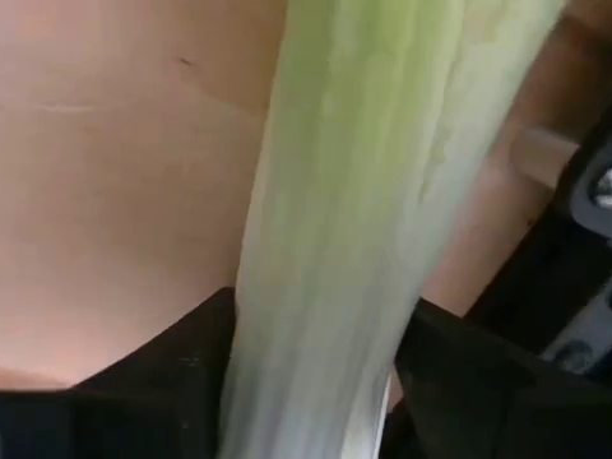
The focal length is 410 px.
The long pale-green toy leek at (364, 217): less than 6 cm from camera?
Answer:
Nope
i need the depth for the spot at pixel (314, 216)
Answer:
7.6 cm
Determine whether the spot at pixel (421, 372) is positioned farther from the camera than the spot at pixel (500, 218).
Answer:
Nope
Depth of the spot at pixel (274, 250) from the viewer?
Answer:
8.0 cm
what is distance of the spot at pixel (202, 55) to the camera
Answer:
8.0 cm
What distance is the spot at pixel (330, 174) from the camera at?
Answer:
7.3 cm
